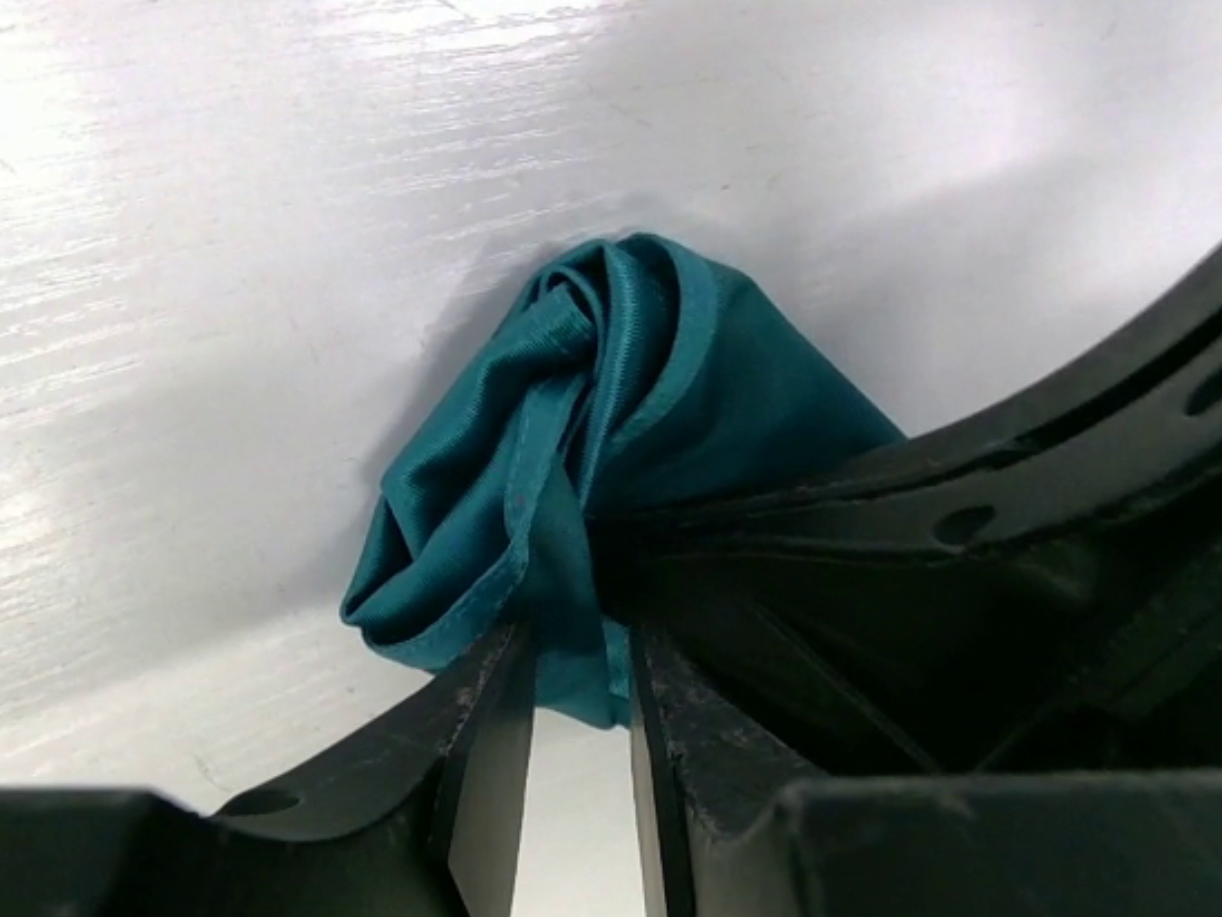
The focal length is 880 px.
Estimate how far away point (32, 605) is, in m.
0.144
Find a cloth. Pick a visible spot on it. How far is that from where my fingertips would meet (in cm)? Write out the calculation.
Where the fingertips would meet: pixel (578, 634), depth ≈ 14.9 cm
Cloth: pixel (643, 380), depth ≈ 14.7 cm
Forward = object depth - fingertip depth = 14.7 - 14.9 = -0.2 cm
Right of the fingertips ≈ 1.1 cm
Down from the fingertips ≈ -4.3 cm
Straight-line distance = √(forward² + right² + down²) = √((-0.2)² + 1.1² + (-4.3)²) = 4.4 cm
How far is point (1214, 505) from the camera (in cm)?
9.6
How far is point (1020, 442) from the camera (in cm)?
12.6
